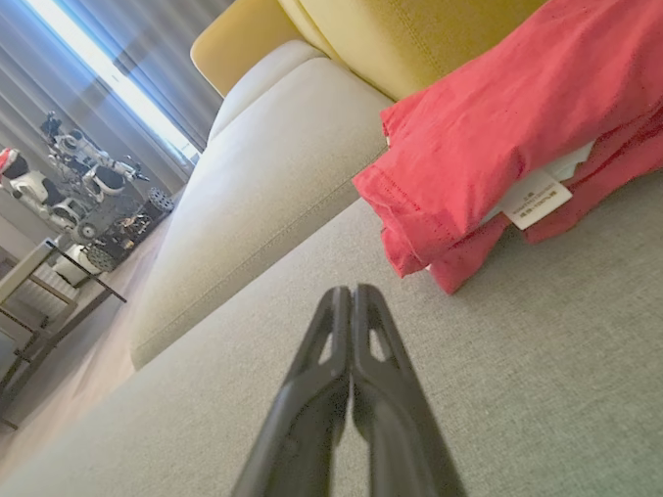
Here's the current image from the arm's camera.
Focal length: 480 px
Of the two, the garment @ (600, 67) and point (170, 199), which one is farther back?
Answer:
point (170, 199)
Of the two, point (429, 43) and point (530, 320), which one is farther back?
Answer:
point (429, 43)
Of the two, point (18, 342) and point (78, 247), which one is farther back?
Answer:
point (78, 247)
Of the two, point (152, 190) and point (611, 447), which one is farther back?
Answer:
point (152, 190)
How much distance lies between point (429, 43) and point (611, 447), point to point? (Unit: feet)
Answer:
1.6 feet
From point (152, 190), how far is the garment @ (600, 67)? (Unit: feet)
Answer:
11.7 feet
